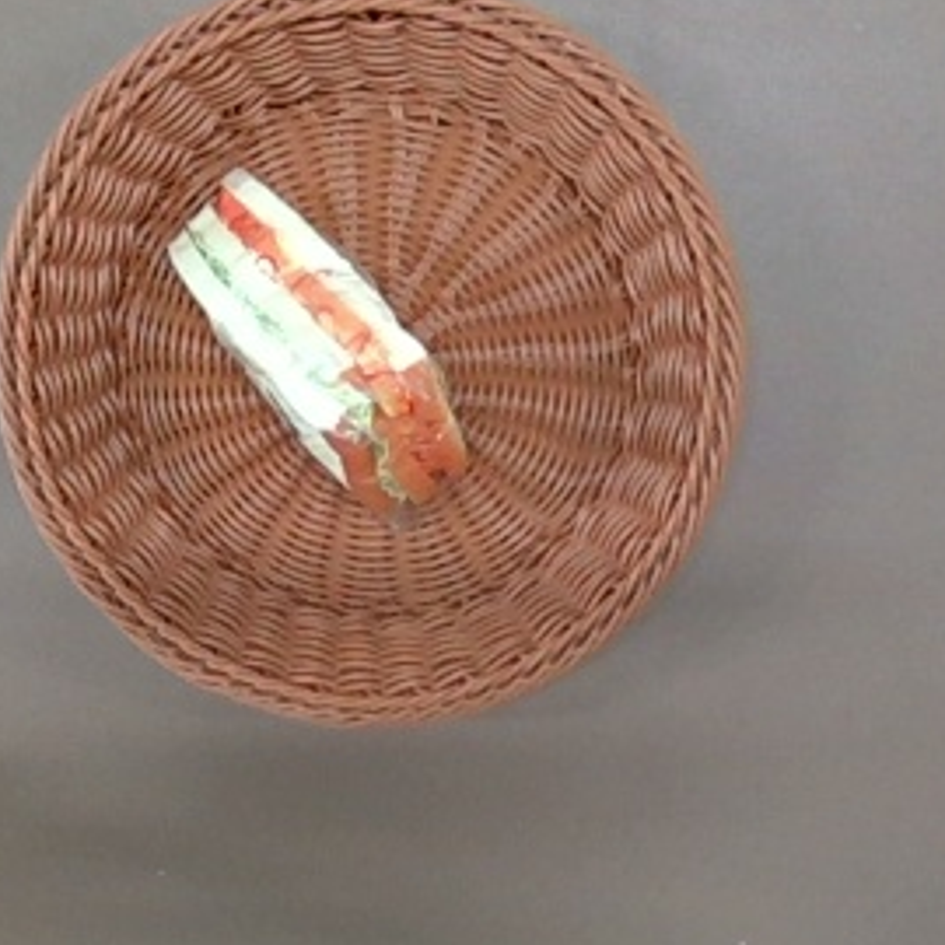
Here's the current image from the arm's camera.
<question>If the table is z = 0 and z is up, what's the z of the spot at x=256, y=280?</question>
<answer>Measured up from the table, the spot at x=256, y=280 is at 7.4 cm.</answer>
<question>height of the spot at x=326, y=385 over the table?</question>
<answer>Relative to the table, the height of the spot at x=326, y=385 is 12.4 cm.</answer>
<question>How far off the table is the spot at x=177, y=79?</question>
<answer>Measured up from the table, the spot at x=177, y=79 is at 4.8 cm.</answer>
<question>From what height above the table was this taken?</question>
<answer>The lens's height over the table is 58.9 cm.</answer>
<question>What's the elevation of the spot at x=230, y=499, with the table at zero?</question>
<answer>The spot at x=230, y=499 is 1.6 cm above the table.</answer>
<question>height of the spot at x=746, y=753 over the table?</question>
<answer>Relative to the table, the height of the spot at x=746, y=753 is 0.0 cm.</answer>
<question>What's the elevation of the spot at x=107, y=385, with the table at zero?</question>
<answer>The spot at x=107, y=385 is 1.9 cm above the table.</answer>
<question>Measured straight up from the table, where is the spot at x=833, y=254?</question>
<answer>Relative to the table, the height of the spot at x=833, y=254 is 0.0 cm.</answer>
